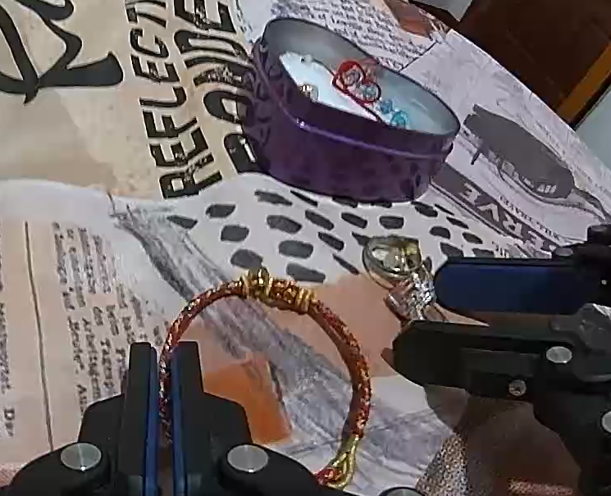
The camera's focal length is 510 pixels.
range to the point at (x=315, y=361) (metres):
0.134
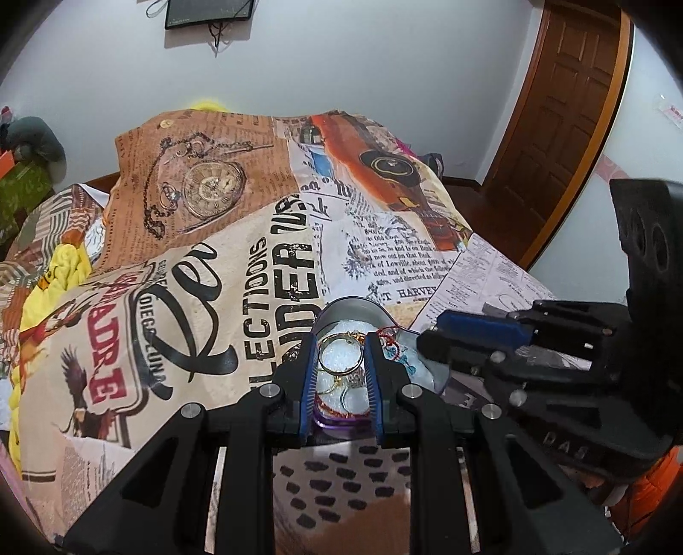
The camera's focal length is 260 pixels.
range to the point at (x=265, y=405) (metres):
0.072
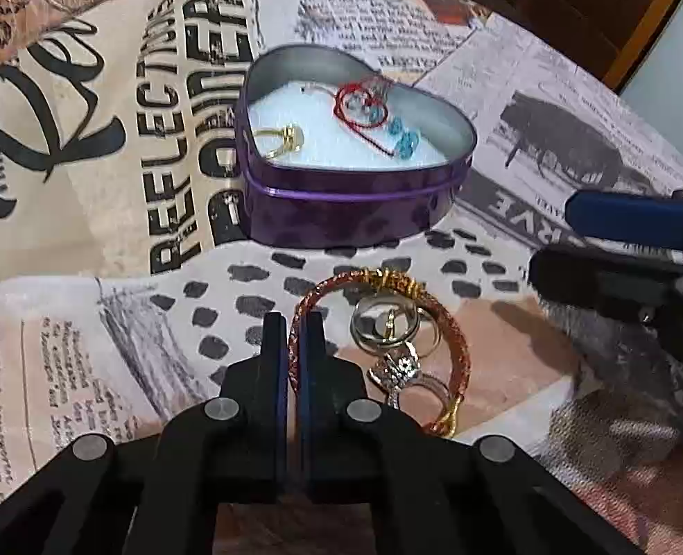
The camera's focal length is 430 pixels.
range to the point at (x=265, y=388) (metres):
0.091
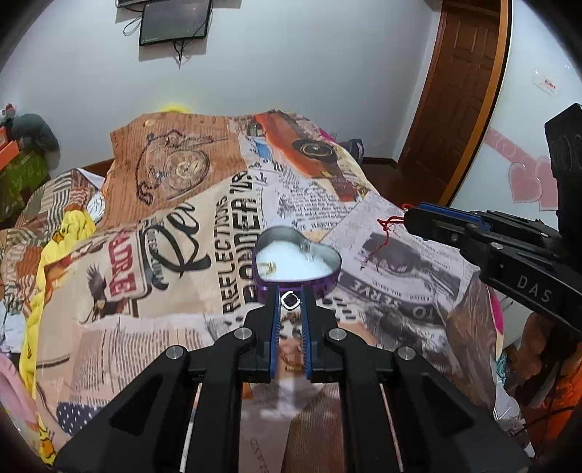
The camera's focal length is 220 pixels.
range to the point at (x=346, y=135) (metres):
1.776
